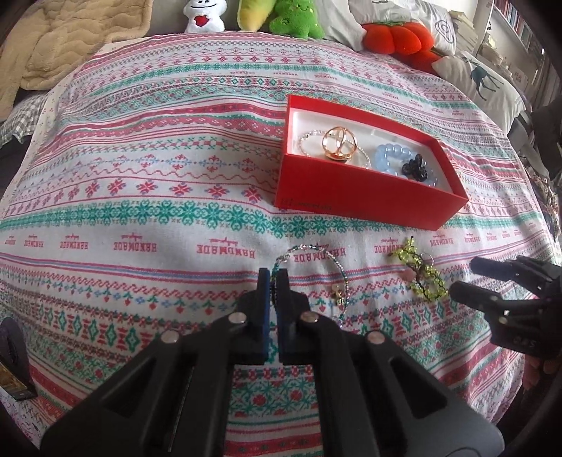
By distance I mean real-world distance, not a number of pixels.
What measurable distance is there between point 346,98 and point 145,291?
0.316m

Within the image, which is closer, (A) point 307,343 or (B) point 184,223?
(A) point 307,343

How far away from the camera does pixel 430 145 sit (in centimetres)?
18.7

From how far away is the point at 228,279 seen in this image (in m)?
0.131

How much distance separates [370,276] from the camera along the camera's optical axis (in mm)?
150

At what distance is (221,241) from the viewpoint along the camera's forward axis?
14.1cm

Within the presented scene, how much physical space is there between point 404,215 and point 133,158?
9.66 inches

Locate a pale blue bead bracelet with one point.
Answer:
(393, 156)

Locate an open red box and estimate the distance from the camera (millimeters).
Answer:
(351, 200), 158 millimeters

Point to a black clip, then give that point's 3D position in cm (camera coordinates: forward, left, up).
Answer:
(415, 168), at (16.2, -13.0, 4.8)

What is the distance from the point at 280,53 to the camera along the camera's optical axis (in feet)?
1.023

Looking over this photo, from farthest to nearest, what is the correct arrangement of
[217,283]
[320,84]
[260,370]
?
[320,84], [217,283], [260,370]

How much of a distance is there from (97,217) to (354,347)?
0.186 meters

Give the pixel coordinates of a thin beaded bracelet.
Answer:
(346, 277)

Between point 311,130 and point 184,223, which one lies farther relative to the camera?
point 311,130

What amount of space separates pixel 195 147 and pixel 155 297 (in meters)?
0.131

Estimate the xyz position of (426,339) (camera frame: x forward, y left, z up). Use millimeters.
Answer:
(120, -124, -94)

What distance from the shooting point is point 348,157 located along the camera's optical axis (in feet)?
0.519

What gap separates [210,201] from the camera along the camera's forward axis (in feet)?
0.491

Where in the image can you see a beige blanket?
(70, 42)

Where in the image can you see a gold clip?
(339, 142)

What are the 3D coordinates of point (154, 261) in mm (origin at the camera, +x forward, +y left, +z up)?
(129, 80, -27)

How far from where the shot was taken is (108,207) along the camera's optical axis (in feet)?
0.429
